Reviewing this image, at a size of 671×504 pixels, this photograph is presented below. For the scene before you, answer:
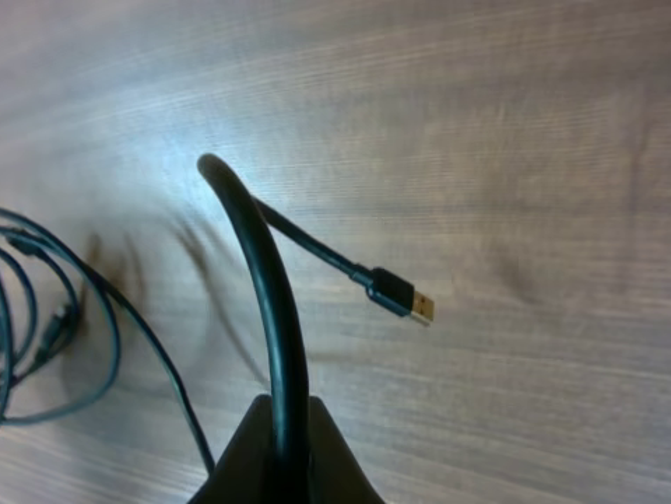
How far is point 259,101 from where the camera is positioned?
281 millimetres

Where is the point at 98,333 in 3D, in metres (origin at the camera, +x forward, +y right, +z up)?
(0.349, -0.192, -0.066)

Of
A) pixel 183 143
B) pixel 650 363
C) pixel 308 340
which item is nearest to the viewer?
pixel 650 363

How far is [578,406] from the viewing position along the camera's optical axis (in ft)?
0.75

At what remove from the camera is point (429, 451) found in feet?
0.85

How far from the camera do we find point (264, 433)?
7.4cm

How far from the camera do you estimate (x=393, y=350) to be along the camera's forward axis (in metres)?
0.26

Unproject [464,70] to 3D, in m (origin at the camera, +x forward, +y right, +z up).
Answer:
(0.237, 0.065, 0.092)

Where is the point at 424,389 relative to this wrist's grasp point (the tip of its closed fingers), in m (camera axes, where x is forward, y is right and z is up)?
(0.162, 0.058, -0.042)

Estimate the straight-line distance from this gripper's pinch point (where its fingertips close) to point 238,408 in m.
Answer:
0.23

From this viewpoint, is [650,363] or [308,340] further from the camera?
[308,340]

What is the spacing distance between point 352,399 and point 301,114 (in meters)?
0.17

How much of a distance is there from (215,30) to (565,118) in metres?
0.21

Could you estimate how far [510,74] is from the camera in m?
0.23

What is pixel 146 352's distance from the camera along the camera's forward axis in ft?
1.09

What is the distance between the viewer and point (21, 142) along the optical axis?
36.9 cm

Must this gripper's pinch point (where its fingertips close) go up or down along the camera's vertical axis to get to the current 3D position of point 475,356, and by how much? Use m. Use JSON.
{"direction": "down", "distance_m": 0.020}

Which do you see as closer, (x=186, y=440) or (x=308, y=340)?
(x=308, y=340)

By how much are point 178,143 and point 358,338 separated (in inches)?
7.08

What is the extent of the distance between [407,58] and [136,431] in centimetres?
32.7

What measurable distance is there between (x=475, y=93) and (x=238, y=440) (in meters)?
0.22

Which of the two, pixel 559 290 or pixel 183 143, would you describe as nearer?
pixel 559 290

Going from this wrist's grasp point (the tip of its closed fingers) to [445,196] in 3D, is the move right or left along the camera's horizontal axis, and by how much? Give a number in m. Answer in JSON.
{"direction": "right", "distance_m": 0.067}

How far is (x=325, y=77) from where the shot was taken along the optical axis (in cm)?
26.4

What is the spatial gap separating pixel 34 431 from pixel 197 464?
19.3 centimetres

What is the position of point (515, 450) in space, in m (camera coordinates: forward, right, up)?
(0.242, 0.091, -0.102)

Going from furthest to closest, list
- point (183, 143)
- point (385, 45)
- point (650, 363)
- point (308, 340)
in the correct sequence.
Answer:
point (183, 143) → point (308, 340) → point (385, 45) → point (650, 363)
